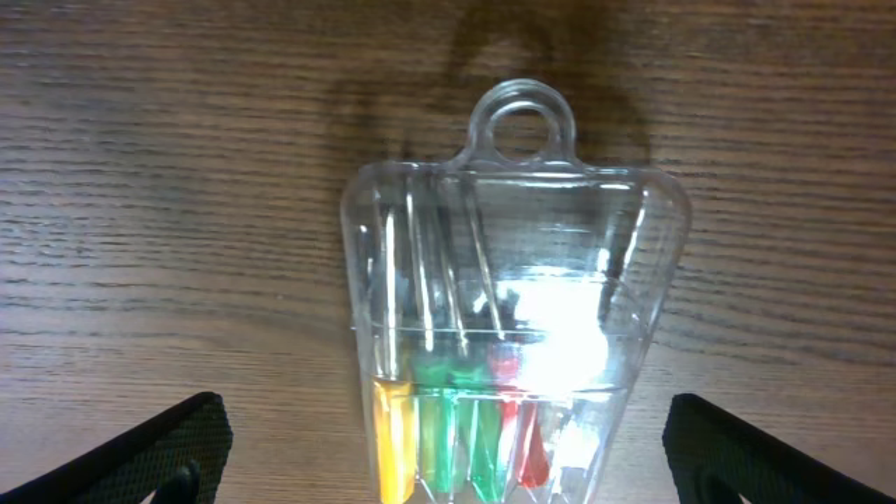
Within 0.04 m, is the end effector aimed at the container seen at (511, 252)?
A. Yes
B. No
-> A
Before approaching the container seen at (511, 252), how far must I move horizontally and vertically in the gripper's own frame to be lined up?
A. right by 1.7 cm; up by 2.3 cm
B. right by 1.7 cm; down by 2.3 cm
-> A
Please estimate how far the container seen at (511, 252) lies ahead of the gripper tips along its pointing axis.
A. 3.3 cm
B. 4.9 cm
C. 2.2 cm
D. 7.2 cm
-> A
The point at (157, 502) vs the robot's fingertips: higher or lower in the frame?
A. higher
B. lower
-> B
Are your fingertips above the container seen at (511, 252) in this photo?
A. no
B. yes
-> A
